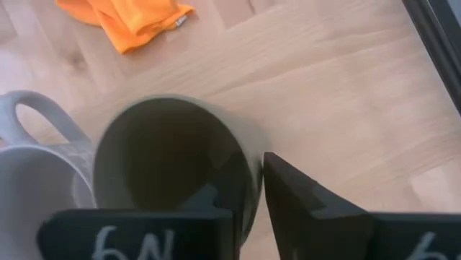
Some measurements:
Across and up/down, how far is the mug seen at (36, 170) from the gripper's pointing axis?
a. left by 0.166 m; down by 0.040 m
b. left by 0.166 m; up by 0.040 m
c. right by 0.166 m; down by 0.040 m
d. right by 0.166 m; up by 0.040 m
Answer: a. left by 0.166 m; down by 0.040 m
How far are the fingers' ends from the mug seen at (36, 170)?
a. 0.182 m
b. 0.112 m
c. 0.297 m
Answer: a. 0.182 m
